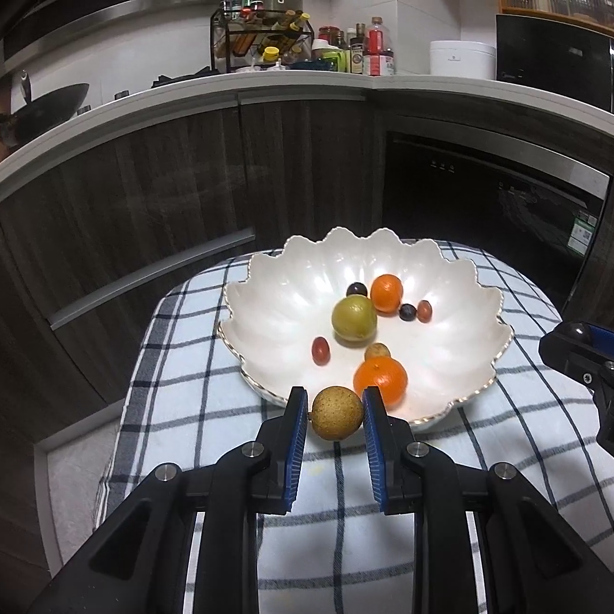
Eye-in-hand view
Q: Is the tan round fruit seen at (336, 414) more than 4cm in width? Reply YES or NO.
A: NO
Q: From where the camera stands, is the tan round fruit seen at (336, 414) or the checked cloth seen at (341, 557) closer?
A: the tan round fruit
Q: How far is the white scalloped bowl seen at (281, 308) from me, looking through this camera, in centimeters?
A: around 33.5cm
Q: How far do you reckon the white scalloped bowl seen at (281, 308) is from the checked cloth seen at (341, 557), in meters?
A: around 0.265m
